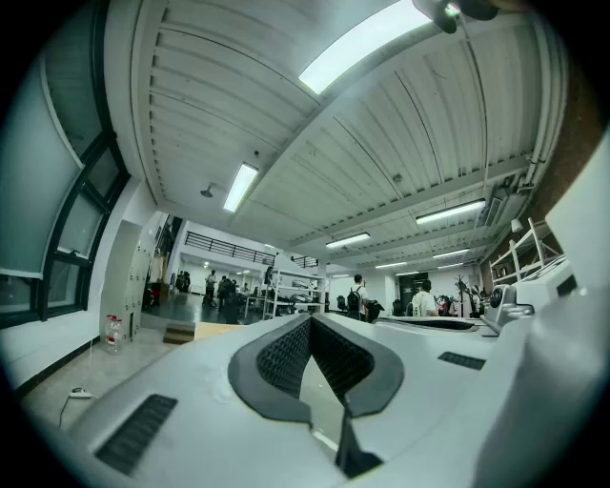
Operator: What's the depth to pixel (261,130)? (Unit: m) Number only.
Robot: 1.27
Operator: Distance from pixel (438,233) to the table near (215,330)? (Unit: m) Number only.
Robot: 4.70
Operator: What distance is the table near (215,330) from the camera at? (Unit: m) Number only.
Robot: 1.27
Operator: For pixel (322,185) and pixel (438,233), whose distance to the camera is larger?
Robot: pixel (438,233)
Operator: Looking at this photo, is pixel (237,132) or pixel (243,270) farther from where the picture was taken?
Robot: pixel (243,270)
